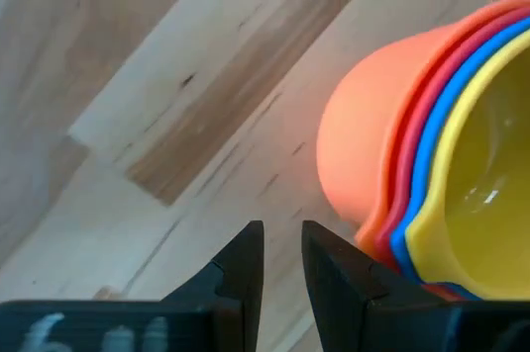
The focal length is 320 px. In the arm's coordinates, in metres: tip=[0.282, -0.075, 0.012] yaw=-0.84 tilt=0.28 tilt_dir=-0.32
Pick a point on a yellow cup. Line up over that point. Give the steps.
Yellow cup: pixel (488, 231)
Going straight down, the gripper lands at: (267, 215)
Gap right in the picture ≈ 0.076 m
Gap up in the picture ≈ -0.002 m
Picture right, in the arm's axes = (cos(yaw), sin(yaw)) = (cos(-0.84), sin(-0.84)) = (0.667, -0.745)
Picture up, in the arm's axes = (-sin(yaw), cos(yaw)) = (0.745, 0.667)
Move = gap right × picture right + gap up × picture up = 0.076 × (0.667, -0.745) + (-0.002) × (0.745, 0.667) = (0.049, -0.058) m
Target = tip + move = (0.282, -0.075) + (0.049, -0.058) = (0.331, -0.133) m
Length of the move = √(0.049² + (-0.058)²) = 0.076 m
Lined up before the move (within 0.02 m)? 0.076 ≥ 0.02, so no
